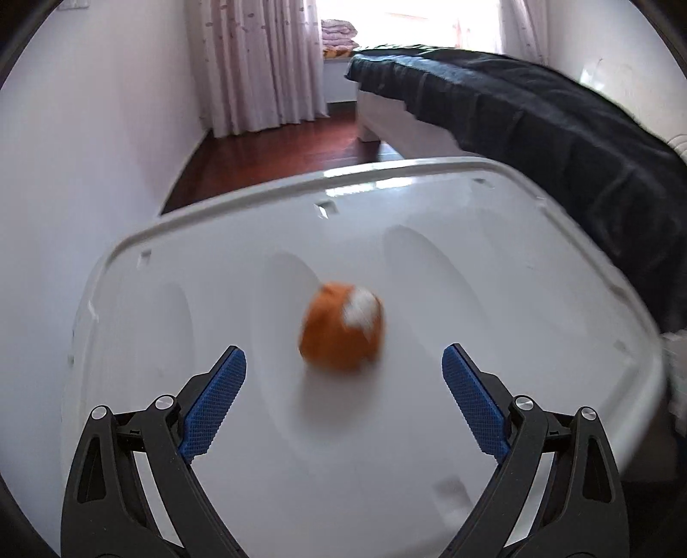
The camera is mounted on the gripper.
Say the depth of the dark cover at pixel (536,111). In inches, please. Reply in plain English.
The depth is 11.4 inches.
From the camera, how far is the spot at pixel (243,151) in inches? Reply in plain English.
Close to 53.8 inches.
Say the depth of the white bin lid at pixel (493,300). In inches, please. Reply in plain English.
It's about 8.0 inches away.
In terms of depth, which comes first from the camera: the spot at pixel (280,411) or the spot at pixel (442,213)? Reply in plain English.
The spot at pixel (280,411) is nearer the lens.
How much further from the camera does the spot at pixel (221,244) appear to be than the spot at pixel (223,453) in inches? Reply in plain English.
It's 5.0 inches deeper.
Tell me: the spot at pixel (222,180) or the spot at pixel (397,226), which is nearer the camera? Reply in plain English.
The spot at pixel (397,226) is closer to the camera.
